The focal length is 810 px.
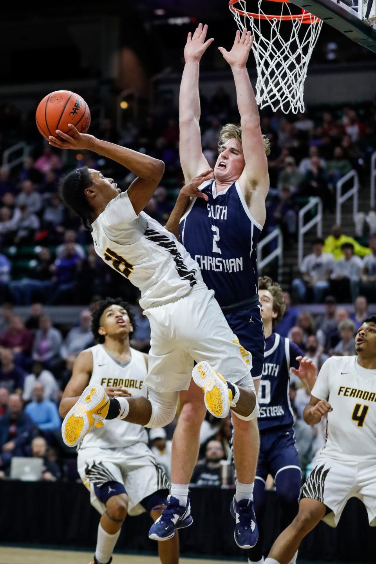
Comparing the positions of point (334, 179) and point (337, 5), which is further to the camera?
point (334, 179)

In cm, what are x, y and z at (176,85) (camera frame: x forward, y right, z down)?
(2031, -30, -492)

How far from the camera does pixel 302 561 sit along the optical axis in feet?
28.6

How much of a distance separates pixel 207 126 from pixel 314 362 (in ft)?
28.9

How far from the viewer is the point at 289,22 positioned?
6.49 m

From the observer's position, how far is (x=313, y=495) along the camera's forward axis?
20.4 ft

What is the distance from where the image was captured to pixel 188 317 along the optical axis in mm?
4977

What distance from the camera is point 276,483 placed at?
6.42 metres

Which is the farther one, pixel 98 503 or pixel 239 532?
pixel 98 503

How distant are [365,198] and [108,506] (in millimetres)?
9838

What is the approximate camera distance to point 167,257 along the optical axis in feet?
16.9

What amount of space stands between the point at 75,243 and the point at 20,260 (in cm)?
170

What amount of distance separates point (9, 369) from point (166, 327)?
309 inches

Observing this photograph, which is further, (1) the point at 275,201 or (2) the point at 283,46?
(1) the point at 275,201

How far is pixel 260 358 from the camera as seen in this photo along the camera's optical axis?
5500 mm

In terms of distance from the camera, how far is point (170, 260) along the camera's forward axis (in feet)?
16.9

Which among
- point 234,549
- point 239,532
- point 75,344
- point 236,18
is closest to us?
point 239,532

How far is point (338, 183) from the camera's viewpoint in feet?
44.9

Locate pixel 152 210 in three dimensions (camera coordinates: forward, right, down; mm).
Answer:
(14344, -628, -1260)

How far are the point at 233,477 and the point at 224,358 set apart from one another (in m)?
4.35

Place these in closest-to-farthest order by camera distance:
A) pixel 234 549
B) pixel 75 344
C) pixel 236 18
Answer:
pixel 236 18, pixel 234 549, pixel 75 344

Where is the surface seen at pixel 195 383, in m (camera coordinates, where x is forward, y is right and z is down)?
(5.05, 0.05, 0.63)

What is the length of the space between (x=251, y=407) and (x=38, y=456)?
5853 mm
